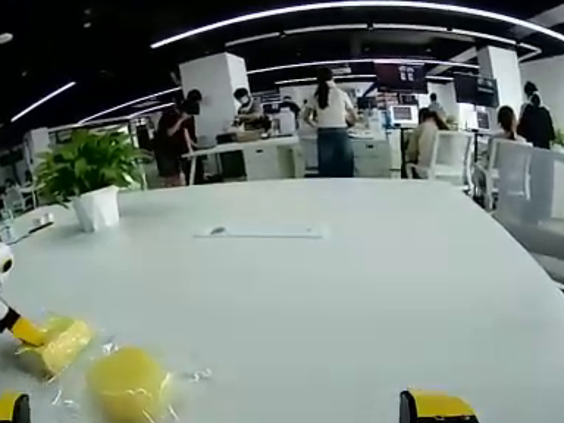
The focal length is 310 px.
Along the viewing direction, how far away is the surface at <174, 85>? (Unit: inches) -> 211.6 inches.
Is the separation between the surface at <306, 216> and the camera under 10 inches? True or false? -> False.
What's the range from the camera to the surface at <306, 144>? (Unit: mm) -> 3261 millimeters.
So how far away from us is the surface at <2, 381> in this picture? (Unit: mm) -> 223 millimeters.
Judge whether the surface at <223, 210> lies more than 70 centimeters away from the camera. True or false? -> True.
